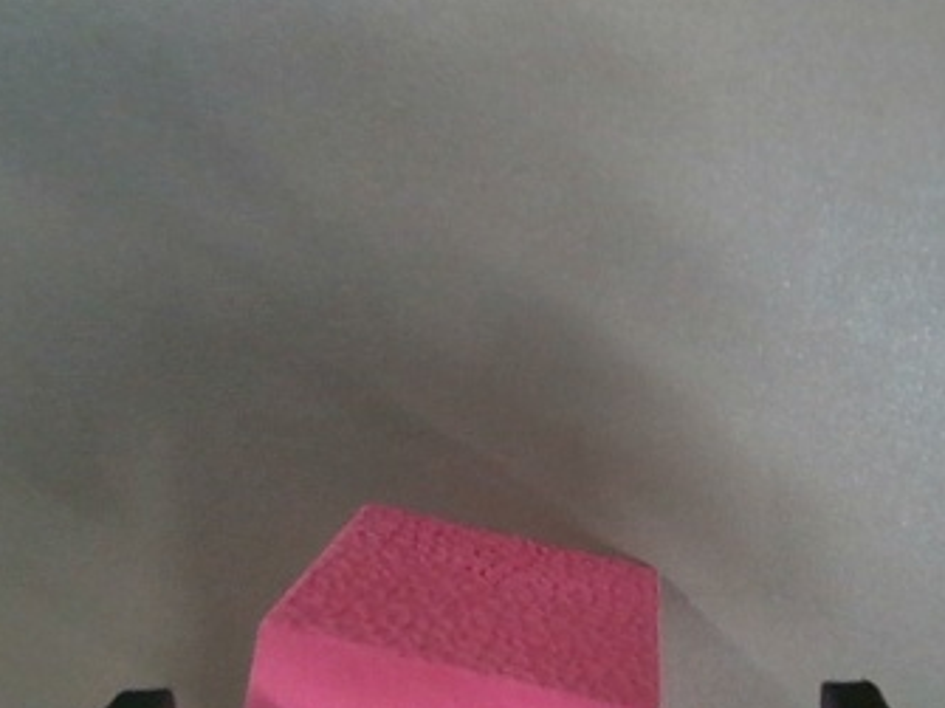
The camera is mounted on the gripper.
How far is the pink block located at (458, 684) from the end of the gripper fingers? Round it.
My estimate: 1 cm.
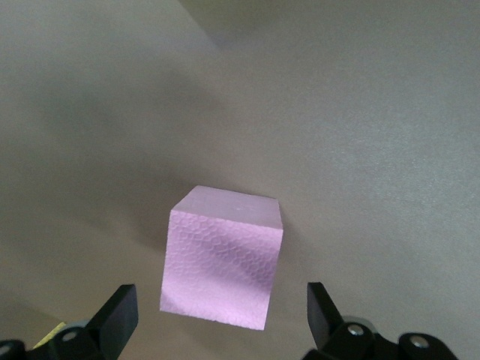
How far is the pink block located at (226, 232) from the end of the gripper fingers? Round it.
My estimate: 4 cm.
